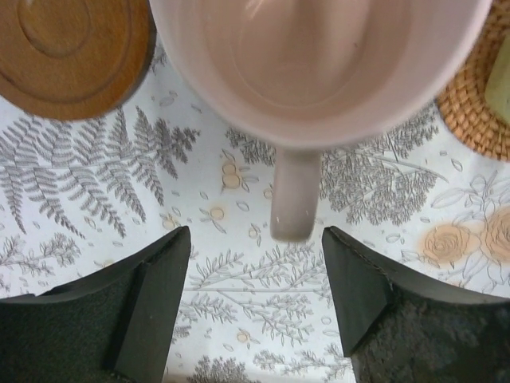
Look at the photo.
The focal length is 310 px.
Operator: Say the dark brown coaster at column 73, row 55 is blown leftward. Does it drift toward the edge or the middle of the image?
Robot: the edge
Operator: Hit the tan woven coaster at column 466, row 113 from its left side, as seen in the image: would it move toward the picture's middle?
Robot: no
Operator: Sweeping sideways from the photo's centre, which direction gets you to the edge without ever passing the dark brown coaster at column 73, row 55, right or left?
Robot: right
